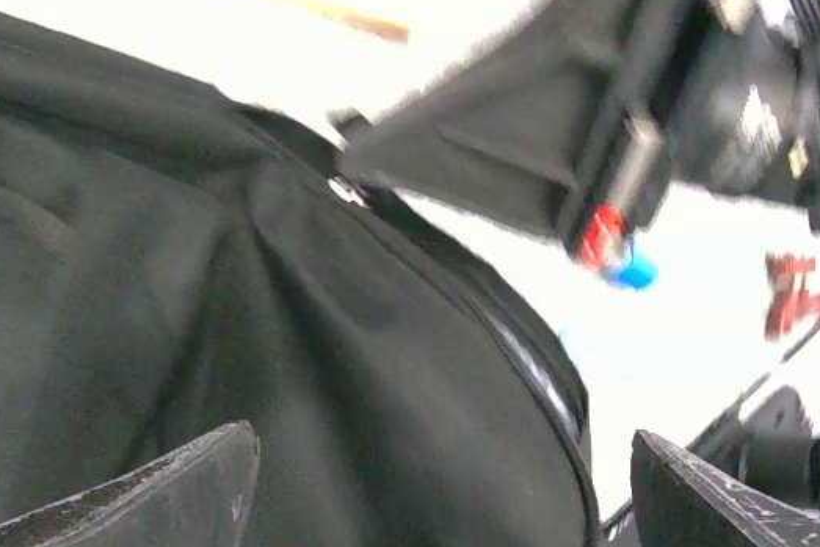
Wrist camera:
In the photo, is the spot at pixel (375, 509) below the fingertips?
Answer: Yes.
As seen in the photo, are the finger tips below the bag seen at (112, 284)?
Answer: Yes.
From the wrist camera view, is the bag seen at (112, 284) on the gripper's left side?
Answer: Yes.
